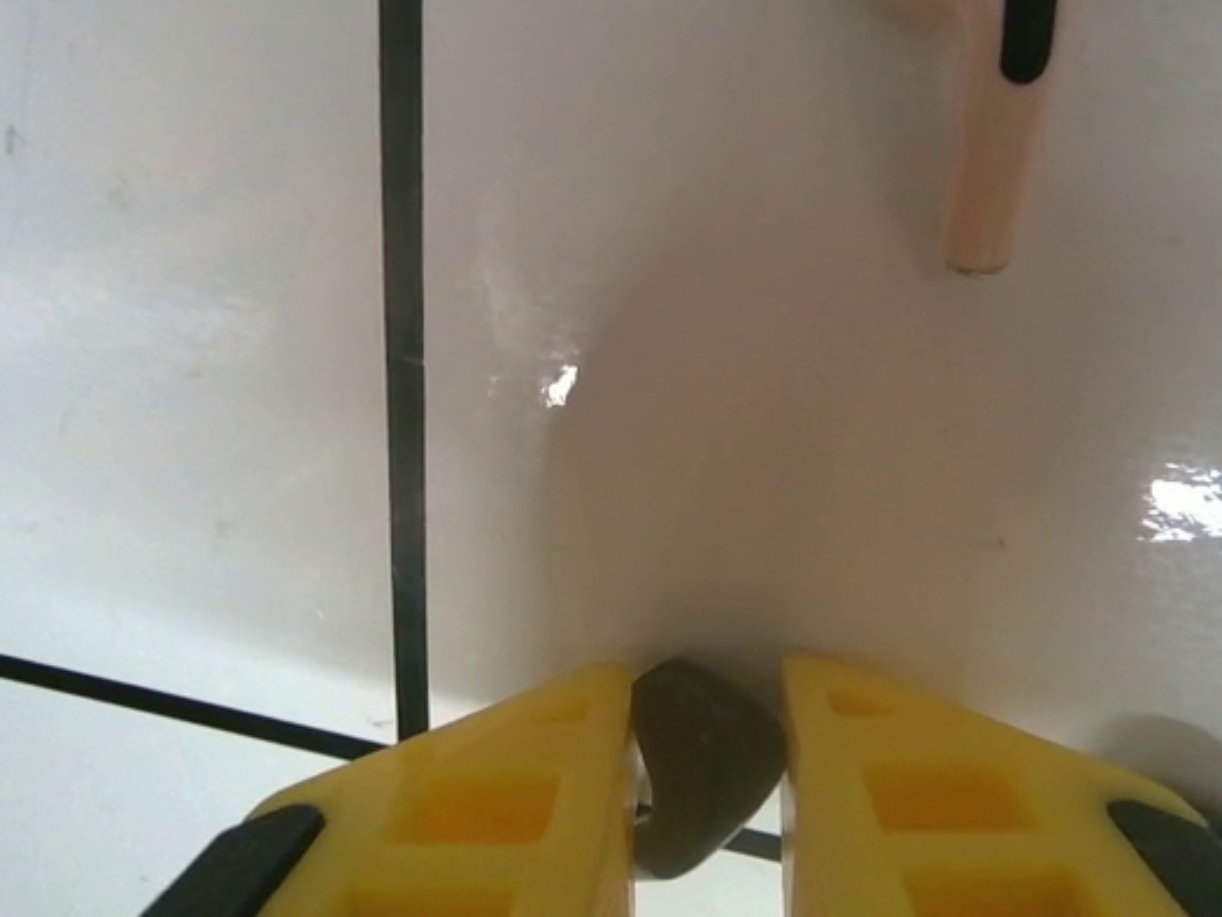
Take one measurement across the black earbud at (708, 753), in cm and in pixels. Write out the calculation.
Physical span ≈ 1.8 cm
Opposite edges: (707, 668), (710, 854)
Apparent span = √((710 − 707)² + (854 − 668)²) = 186 px
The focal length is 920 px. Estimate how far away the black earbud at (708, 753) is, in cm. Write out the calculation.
Distance from the camera = focal length × physical span / apparent span = 920 × 1.8 / 186 = 8.9 cm
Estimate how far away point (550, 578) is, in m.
0.093
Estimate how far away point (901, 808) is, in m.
0.071
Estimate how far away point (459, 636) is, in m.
0.098
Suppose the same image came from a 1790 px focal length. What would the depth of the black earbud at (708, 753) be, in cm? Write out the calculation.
Distance from the camera = focal length × physical span / apparent span = 1790 × 1.8 / 186 = 17.3 cm
